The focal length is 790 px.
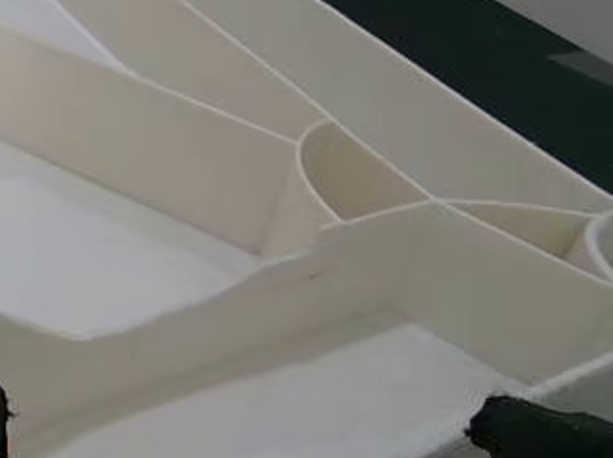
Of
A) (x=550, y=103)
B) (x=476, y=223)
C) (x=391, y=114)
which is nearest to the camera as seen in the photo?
(x=476, y=223)

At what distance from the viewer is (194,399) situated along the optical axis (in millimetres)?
159

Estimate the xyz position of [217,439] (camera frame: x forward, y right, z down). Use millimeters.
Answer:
(152, -17, 42)

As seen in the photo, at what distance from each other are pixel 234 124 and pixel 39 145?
0.190ft

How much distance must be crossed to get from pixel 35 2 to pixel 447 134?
16.6 centimetres

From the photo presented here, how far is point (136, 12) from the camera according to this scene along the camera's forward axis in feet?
0.899

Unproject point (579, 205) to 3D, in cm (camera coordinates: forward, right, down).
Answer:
(21.6, 6.9, -0.5)

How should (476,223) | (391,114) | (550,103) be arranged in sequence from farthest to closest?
1. (550,103)
2. (391,114)
3. (476,223)

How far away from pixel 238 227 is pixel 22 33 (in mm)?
79

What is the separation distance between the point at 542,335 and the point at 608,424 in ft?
0.333

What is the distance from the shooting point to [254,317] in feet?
0.561

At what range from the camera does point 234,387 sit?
16.6 cm

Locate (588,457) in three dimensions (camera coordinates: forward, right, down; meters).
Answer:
(0.084, 0.029, 0.024)

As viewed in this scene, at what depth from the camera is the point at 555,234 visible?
20.0 centimetres

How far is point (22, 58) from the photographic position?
213mm

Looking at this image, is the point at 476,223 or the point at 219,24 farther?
the point at 219,24

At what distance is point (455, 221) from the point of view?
0.188 metres

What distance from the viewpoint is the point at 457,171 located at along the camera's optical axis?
0.234m

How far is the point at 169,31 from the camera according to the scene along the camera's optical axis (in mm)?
265

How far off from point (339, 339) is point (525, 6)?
35.9 cm

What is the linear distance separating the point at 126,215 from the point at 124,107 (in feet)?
0.094

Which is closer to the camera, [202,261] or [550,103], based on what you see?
[202,261]

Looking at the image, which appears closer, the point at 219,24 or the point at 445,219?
the point at 445,219
